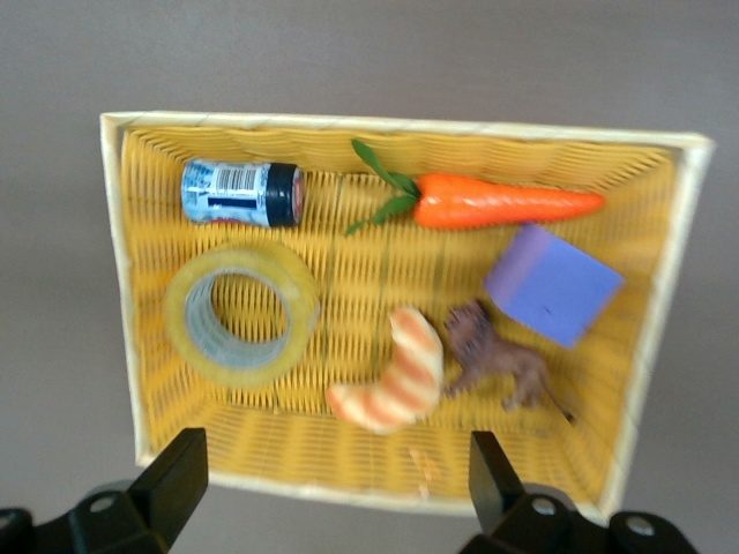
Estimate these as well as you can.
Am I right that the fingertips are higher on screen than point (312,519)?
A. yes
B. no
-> A. yes
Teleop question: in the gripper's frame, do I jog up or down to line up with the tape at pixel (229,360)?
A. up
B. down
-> B. down
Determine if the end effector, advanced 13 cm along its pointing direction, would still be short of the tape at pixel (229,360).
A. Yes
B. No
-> A. Yes
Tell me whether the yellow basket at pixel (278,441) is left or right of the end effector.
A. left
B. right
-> A. left
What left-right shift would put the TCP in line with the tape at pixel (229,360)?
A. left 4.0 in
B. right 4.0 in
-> A. left 4.0 in
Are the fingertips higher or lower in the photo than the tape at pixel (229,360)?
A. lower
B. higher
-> A. lower
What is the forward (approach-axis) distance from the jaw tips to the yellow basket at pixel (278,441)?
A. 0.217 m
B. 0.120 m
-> A. 0.217 m
